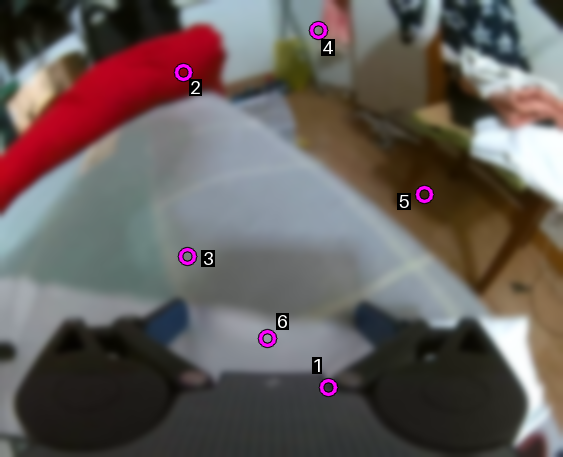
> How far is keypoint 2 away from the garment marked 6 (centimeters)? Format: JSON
{"value_cm": 50.0}
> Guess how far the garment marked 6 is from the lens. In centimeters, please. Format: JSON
{"value_cm": 13.1}
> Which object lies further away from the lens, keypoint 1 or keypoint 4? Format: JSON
{"value": "keypoint 4"}
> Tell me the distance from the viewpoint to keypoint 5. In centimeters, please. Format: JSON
{"value_cm": 87.4}
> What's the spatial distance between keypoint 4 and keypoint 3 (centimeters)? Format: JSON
{"value_cm": 191.6}
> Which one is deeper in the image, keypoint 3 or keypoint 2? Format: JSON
{"value": "keypoint 2"}
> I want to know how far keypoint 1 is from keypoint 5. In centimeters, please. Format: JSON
{"value_cm": 102.0}
